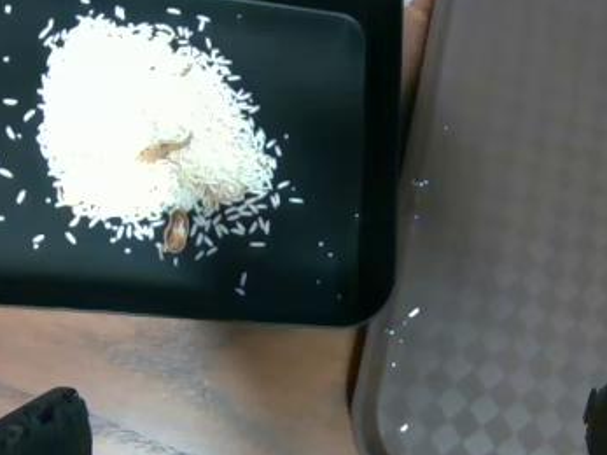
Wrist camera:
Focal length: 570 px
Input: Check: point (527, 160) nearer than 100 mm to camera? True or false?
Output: False
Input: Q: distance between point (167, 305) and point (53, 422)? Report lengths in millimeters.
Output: 188 mm
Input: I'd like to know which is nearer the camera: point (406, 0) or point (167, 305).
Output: Point (167, 305)
